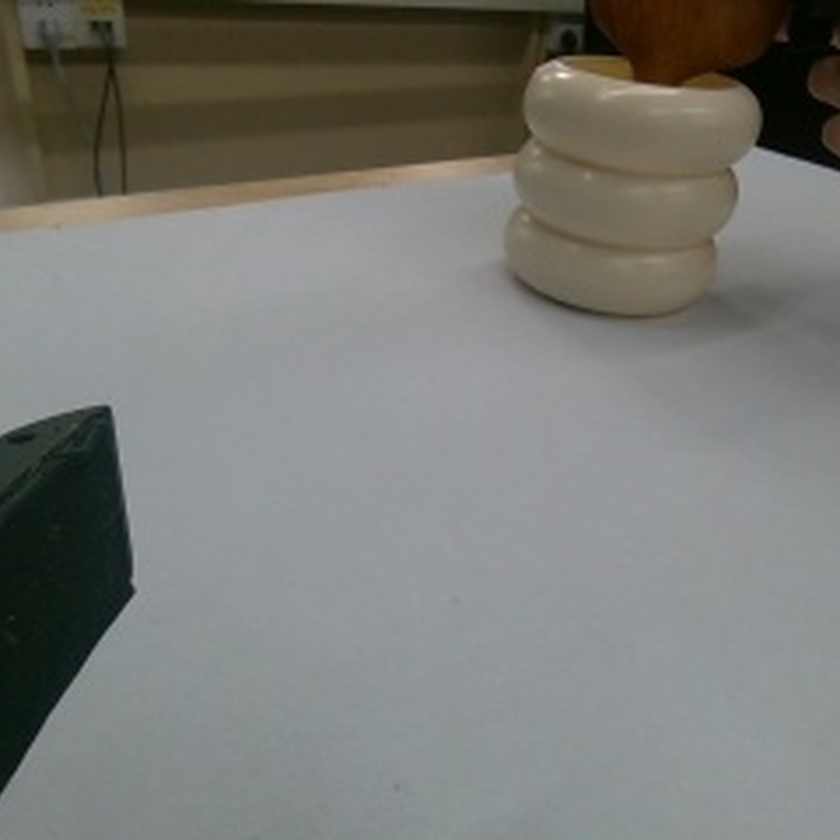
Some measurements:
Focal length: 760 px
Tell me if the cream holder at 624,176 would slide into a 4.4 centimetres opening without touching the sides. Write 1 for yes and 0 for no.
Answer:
0
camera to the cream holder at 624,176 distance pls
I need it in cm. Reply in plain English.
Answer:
The distance from the camera to the cream holder at 624,176 is 32.1 centimetres.
